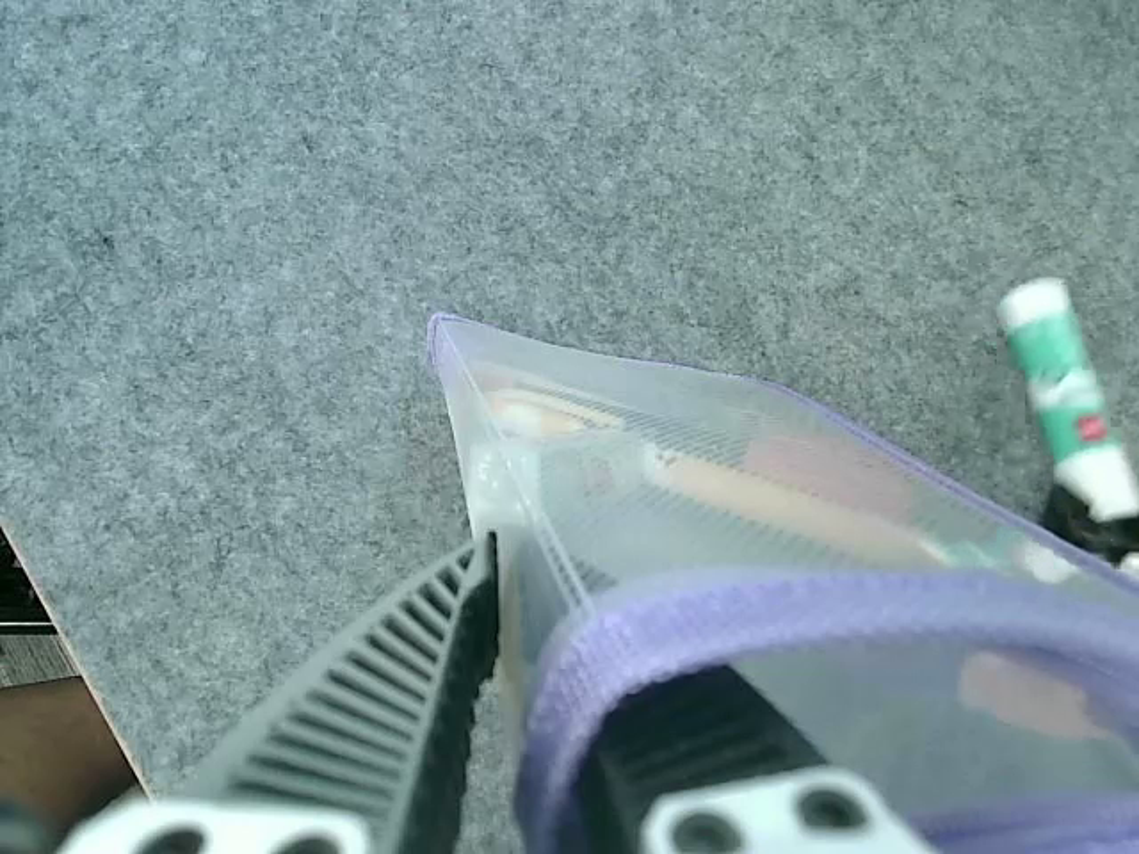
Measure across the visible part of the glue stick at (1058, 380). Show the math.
Physical size: about 8.7 cm
Opposite edges: (1024, 285), (1110, 520)
Size in the image = sqrt((1110 - 1024)^2 + (520 - 285)^2) = 250 px
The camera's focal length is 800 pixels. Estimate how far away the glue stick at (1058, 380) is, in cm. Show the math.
Depth = focal length * physical size / size in the image = 800 * 8.7 / 250 = 27.8 cm
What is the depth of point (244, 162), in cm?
30.3
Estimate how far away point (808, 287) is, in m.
0.307
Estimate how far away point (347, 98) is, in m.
0.310
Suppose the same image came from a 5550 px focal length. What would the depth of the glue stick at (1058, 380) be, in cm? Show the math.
Depth = focal length * physical size / size in the image = 5550 * 8.7 / 250 = 193.1 cm
